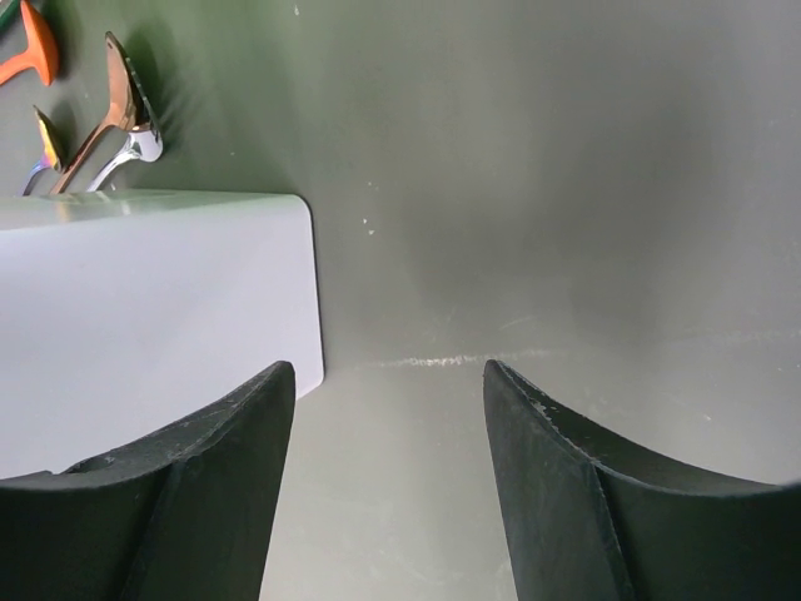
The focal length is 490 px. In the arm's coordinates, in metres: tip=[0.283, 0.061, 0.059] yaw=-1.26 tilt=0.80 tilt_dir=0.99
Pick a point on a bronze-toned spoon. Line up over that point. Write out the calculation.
Bronze-toned spoon: pixel (127, 115)
Going straight down, the gripper lands at: (458, 328)
Gap right in the image ≈ -0.180 m
Gap up in the image ≈ 0.084 m
Image right, in the arm's axes = (cos(yaw), sin(yaw)) = (cos(-1.26), sin(-1.26)) = (0.306, -0.952)
Image up, in the arm's axes = (-sin(yaw), cos(yaw)) = (0.952, 0.306)
Move = gap right · image right + gap up · image up = -0.180 · (0.306, -0.952) + 0.084 · (0.952, 0.306) = (0.025, 0.197) m
New position = tip + move = (0.283, 0.061) + (0.025, 0.197) = (0.308, 0.258) m
Distance to move = √(0.025² + 0.197²) = 0.199 m
Lined up before moving (within 0.02 m)? 0.199 ≥ 0.02, so no
